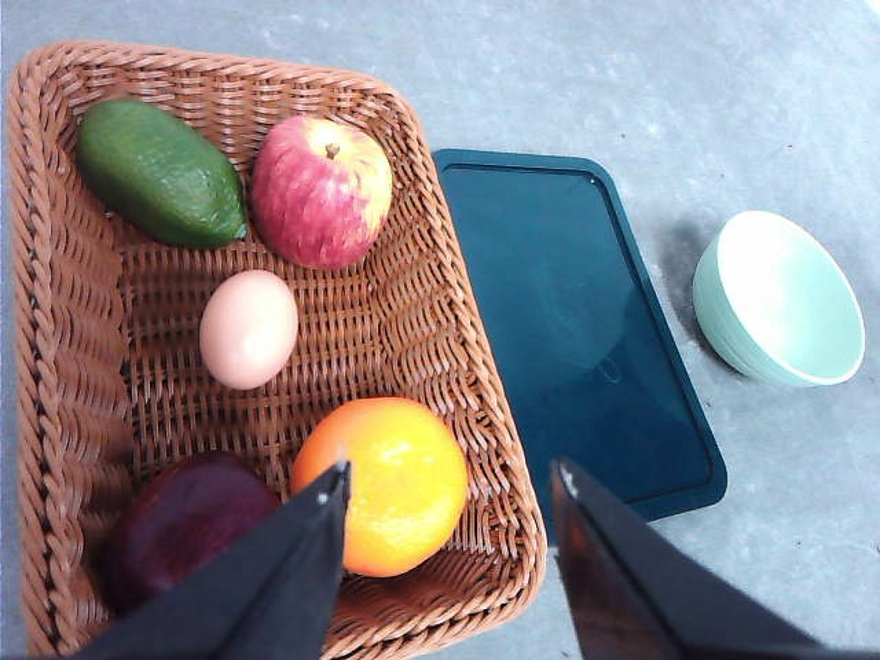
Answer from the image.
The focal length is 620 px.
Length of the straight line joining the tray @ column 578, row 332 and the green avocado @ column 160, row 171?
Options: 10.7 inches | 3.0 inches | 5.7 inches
10.7 inches

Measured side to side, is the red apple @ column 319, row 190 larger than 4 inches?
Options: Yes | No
No

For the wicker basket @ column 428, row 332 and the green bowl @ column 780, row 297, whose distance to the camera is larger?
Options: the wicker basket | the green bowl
the green bowl

